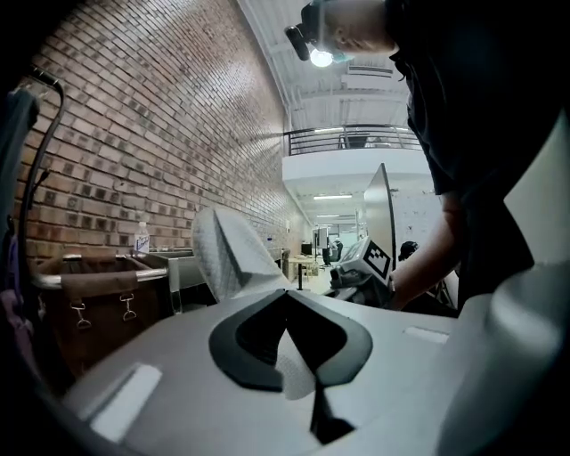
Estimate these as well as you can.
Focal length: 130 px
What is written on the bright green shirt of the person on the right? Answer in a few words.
The shirt is dark, not green.
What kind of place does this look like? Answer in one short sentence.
It looks like an indoor workspace with a high ceiling and an upper level with a railing.
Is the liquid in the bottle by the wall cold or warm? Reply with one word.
Unknown
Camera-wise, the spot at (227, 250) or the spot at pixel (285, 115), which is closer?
The spot at (227, 250)
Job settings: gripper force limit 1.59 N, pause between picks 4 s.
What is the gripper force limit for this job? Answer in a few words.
1.59 N
